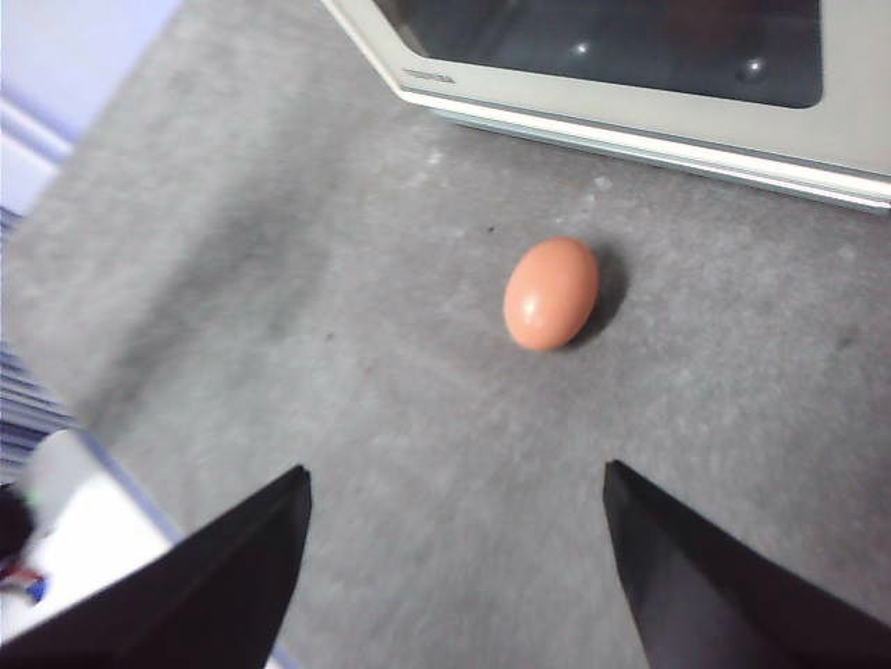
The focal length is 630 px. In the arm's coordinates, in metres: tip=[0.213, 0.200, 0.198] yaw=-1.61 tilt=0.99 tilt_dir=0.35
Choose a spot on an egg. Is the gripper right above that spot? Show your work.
Egg: pixel (554, 279)
Where the gripper would land: (673, 592)
Error right in the picture ≈ -0.023 m
Error up in the picture ≈ 0.135 m
Picture right, in the arm's axes = (cos(yaw), sin(yaw)) = (cos(-1.61), sin(-1.61)) = (-0.039, -0.999)
Picture up, in the arm's axes = (-sin(yaw), cos(yaw)) = (0.999, -0.039)
Move = error right * picture right + error up * picture up = -0.023 * (-0.039, -0.999) + 0.135 * (0.999, -0.039) = (0.136, 0.018) m
Target = tip + move = (0.213, 0.200) + (0.136, 0.018) = (0.349, 0.218) m
Distance to move = sqrt(0.136^2 + 0.018^2) = 0.137 m
Lined up (within 0.02 m)? 0.137 >= 0.02, so no
